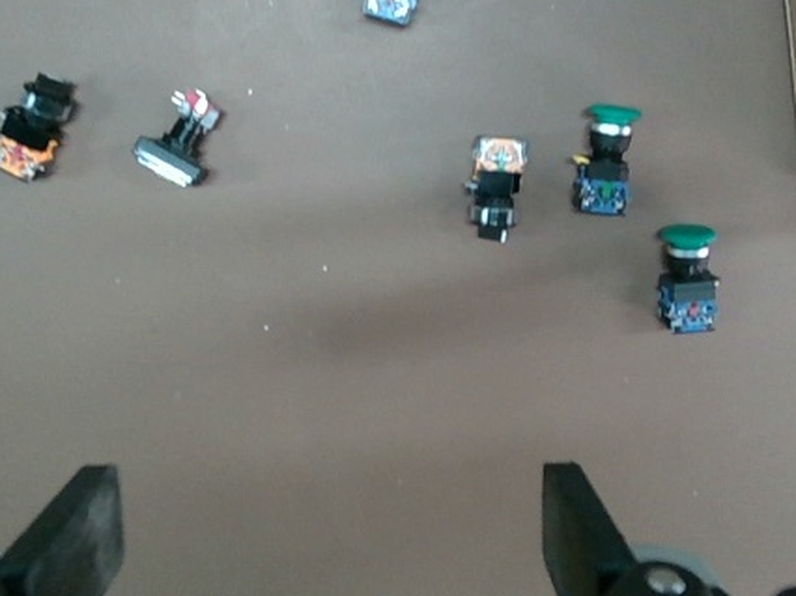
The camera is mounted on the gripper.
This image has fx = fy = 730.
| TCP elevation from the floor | 39.6 centimeters |
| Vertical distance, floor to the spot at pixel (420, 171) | 0.0 centimeters |
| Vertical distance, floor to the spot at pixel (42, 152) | 2.2 centimeters |
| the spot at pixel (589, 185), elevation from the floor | 2.6 centimeters |
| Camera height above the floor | 54.6 centimeters |
